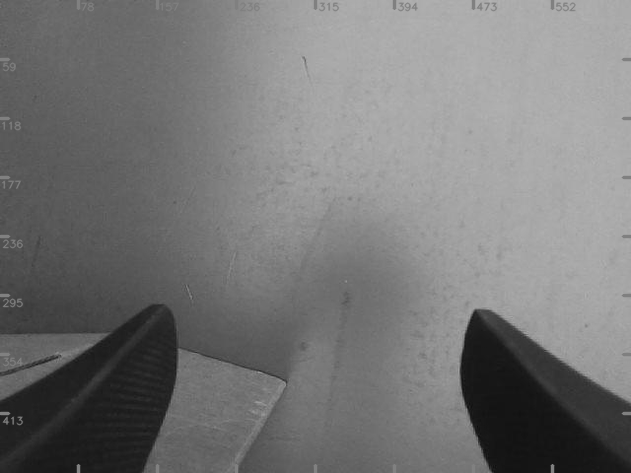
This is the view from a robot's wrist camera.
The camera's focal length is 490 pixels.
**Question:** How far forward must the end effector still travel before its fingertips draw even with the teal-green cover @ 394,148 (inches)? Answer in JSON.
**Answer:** {"value_in": 7.0}

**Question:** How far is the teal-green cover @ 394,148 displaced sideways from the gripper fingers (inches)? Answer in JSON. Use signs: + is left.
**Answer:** {"left_in": -1.8}

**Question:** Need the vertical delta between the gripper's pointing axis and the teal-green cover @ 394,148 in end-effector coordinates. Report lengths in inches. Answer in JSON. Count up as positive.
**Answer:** {"up_in": 0.3}

